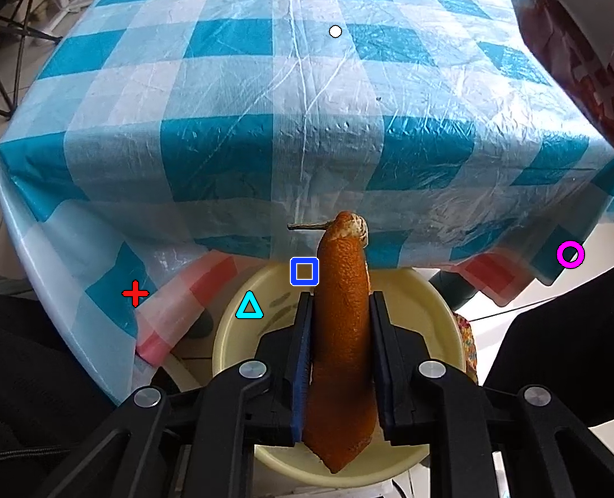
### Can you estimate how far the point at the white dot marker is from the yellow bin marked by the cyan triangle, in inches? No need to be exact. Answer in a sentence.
The distance is about 9 inches.

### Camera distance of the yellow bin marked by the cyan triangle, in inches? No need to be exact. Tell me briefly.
About 12 inches from the camera.

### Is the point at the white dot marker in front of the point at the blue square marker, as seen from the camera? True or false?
True.

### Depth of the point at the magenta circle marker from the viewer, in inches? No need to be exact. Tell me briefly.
Somewhere near 11 inches.

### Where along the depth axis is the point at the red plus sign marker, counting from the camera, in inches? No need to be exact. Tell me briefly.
Close to 10 inches.

